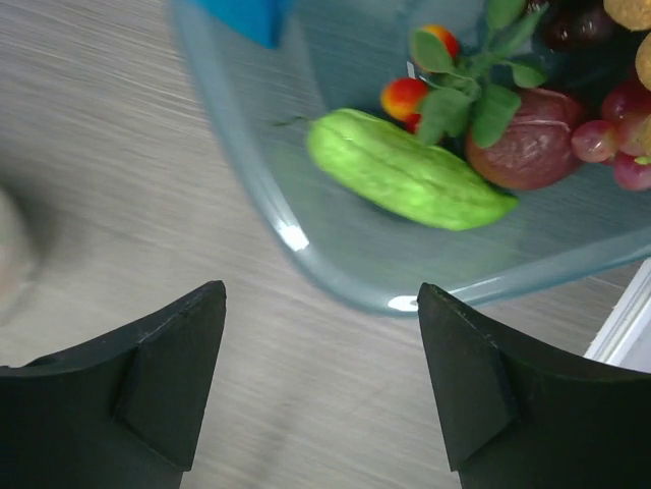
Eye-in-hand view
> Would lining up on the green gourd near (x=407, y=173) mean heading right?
yes
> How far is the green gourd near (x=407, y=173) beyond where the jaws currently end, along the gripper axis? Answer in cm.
9.2
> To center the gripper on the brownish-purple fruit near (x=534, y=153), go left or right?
right
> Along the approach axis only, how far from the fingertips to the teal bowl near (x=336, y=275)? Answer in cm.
9.4
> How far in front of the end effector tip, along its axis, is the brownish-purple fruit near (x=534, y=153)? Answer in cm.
8.2
